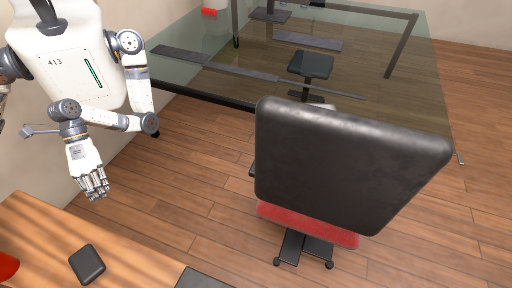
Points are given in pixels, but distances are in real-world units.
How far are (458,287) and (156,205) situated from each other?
6.635 ft

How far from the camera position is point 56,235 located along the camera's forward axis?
901 millimetres

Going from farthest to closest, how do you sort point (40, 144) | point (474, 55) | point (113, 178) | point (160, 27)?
1. point (474, 55)
2. point (160, 27)
3. point (113, 178)
4. point (40, 144)

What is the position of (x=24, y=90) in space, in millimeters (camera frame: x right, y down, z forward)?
(-1284, -297, 1343)

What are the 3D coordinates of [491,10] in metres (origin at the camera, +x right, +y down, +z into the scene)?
(3.123, -1.771, 3.212)

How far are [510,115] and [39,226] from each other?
12.641 feet

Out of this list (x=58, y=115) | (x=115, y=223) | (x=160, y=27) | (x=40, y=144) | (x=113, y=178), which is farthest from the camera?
(x=160, y=27)

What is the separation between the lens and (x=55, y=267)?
828mm

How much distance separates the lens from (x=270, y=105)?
2.116 ft

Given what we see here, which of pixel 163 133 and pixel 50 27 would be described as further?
pixel 163 133

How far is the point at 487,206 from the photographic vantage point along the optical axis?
1814mm

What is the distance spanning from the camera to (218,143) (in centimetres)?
220.4

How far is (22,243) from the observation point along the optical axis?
88.0 cm

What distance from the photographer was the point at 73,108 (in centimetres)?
64.8

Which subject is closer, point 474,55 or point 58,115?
point 58,115

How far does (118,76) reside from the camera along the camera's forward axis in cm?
84.7

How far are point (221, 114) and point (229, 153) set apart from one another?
52.7 cm

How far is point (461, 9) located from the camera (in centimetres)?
331.3

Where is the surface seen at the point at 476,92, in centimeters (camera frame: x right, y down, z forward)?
(251.9, -58.8, 276.6)

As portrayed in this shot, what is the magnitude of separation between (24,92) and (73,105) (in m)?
1.07

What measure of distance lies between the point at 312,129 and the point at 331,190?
259 millimetres

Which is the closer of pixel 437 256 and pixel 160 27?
pixel 437 256

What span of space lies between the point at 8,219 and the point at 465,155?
306.5cm
